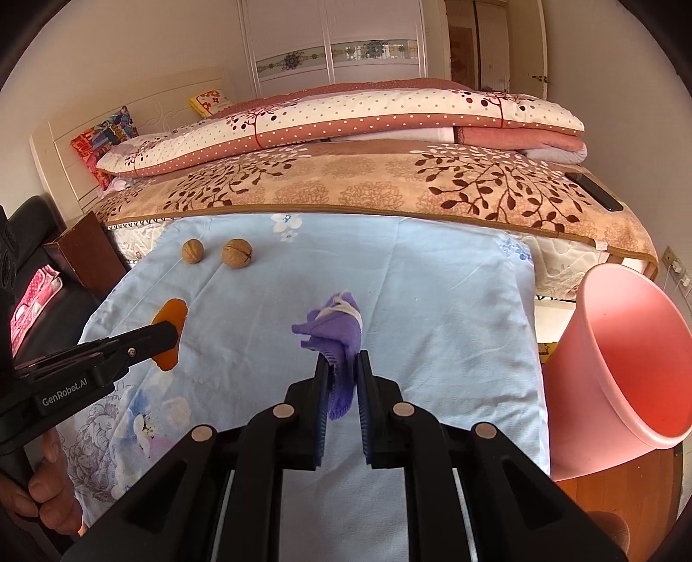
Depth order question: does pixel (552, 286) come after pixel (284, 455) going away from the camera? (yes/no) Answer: Yes
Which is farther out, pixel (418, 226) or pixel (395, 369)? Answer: Pixel (418, 226)
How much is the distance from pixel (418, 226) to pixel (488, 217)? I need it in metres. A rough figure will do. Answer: 0.16 m
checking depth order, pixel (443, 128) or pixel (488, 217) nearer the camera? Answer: Pixel (488, 217)
